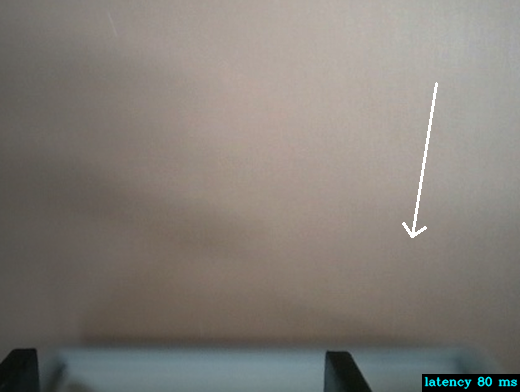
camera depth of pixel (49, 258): 315 millimetres
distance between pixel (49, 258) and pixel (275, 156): 166 millimetres
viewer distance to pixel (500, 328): 314 millimetres
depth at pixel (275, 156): 289 millimetres
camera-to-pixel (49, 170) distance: 298 millimetres
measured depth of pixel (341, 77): 276 millimetres
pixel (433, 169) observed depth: 288 millimetres
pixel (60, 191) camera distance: 301 millimetres
